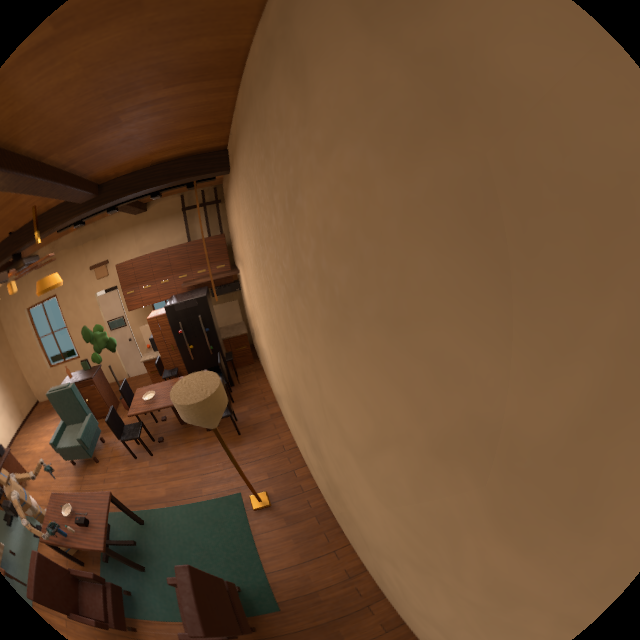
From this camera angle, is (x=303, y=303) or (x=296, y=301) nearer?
(x=303, y=303)

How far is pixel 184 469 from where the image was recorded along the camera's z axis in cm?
289.2

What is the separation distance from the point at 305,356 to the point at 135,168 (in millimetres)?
3459

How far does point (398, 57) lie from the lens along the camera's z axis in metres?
0.219

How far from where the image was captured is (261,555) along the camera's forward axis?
5.813 ft

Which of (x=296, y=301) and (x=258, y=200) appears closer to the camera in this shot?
(x=296, y=301)

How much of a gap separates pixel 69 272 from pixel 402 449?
7570mm

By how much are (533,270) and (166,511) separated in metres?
4.042

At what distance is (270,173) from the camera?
3.413ft

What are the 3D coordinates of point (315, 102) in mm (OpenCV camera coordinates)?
(-12, -595, 486)

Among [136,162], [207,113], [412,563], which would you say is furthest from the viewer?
[136,162]

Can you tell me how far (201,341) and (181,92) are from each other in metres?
4.042

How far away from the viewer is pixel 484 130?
18.4 centimetres

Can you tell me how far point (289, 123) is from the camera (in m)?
0.676

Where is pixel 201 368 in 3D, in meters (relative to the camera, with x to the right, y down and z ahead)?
(-2.364, 0.968, 4.448)

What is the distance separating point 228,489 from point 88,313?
5.703 metres

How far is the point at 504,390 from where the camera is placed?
0.873 feet

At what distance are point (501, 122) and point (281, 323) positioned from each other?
1.625 metres

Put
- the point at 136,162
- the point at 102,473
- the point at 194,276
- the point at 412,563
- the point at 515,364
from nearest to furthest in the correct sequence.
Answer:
the point at 515,364 < the point at 412,563 < the point at 136,162 < the point at 102,473 < the point at 194,276

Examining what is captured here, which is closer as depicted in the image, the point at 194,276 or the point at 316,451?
the point at 316,451

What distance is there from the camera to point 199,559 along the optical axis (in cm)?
160.4

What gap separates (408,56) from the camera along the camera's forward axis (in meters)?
0.204

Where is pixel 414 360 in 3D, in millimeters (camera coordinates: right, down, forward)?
(186, 80, 455)
